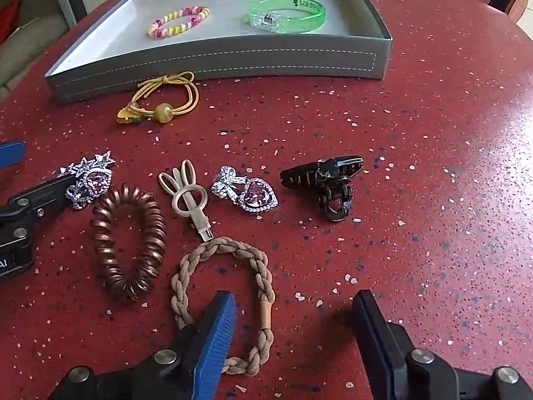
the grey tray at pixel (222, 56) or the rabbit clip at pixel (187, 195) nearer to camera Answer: The rabbit clip, it seems.
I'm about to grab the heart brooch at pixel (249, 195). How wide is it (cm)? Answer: About 1.6 centimetres, judging by the image.
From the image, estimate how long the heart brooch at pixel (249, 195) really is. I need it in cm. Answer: Best guess, 3.3 centimetres.
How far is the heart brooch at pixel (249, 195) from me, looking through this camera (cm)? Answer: 14.6 centimetres.
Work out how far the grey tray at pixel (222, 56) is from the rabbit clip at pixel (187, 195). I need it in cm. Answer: roughly 11.0 centimetres
